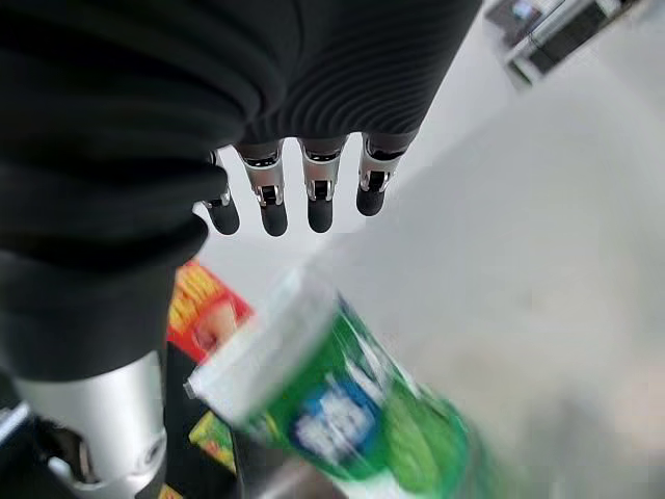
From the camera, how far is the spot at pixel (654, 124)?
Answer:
26.2 centimeters
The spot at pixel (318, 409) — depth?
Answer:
12.4 centimeters
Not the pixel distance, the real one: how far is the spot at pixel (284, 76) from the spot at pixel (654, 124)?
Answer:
35.7 centimeters
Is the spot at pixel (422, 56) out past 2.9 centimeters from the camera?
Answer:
Yes
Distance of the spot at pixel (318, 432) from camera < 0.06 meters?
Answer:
No
